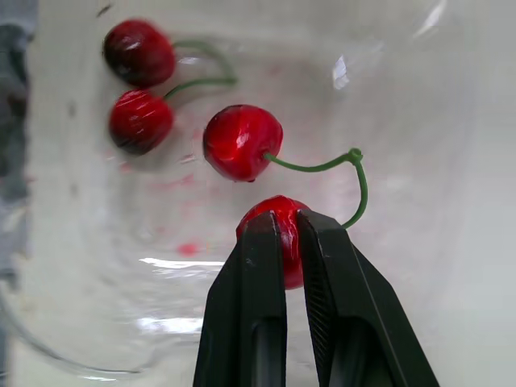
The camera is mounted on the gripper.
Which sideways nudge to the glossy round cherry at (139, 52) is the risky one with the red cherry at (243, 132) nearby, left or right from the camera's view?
right
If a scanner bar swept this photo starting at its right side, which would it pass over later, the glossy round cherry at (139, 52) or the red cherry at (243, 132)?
the glossy round cherry
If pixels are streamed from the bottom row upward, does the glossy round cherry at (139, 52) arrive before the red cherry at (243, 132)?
no
